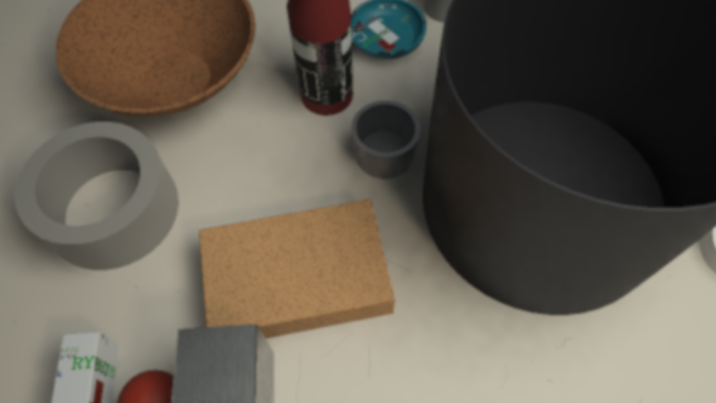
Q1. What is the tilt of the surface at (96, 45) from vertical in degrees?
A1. 40

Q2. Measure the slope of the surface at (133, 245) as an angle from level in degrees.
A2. 90

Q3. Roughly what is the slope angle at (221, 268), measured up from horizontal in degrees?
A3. 0

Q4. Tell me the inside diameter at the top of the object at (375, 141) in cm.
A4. 4.7

